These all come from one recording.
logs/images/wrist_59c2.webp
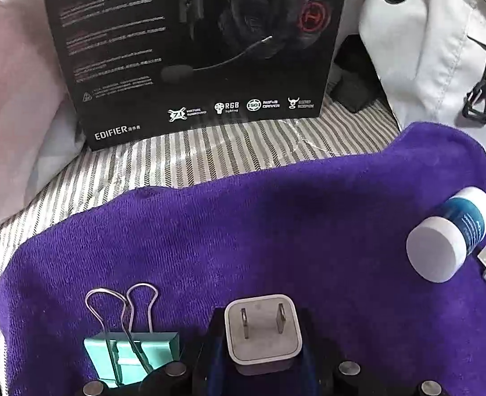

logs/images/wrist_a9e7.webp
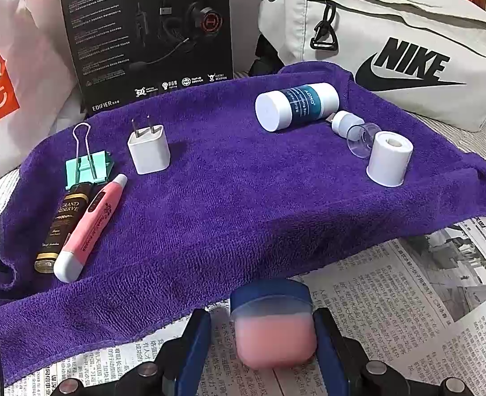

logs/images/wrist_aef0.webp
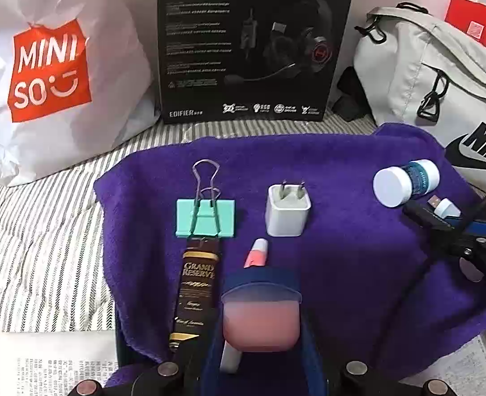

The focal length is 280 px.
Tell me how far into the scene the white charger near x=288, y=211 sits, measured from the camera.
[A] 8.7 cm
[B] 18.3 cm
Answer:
B
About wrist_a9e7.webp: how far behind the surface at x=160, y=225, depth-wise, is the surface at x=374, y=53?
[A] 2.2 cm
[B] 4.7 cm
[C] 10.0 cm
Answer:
C
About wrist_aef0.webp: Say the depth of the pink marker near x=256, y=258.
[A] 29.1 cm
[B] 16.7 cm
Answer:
B
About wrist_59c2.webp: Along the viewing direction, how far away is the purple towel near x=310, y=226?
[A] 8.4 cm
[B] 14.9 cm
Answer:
B
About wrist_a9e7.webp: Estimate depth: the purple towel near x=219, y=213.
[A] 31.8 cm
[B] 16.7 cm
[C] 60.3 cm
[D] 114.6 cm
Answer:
B
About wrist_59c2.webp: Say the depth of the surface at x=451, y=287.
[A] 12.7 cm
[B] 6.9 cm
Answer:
A
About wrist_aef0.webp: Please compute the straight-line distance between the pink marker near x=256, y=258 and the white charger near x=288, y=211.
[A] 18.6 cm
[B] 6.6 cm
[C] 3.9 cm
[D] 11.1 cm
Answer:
C
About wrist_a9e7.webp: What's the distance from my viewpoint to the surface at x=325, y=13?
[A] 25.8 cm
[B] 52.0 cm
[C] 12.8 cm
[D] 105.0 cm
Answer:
A
